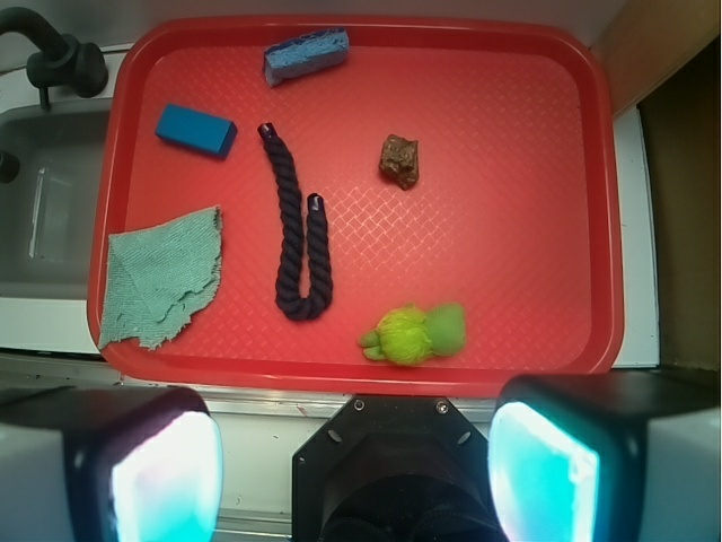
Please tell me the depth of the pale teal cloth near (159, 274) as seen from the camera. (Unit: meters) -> 0.318 m.
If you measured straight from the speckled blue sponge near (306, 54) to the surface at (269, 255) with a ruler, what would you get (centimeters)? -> 18.1 cm.
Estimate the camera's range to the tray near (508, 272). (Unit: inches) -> 12.6 in.
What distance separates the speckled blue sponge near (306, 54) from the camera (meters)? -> 0.323 m.
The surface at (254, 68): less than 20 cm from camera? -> No.
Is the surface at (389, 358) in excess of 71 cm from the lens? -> No.
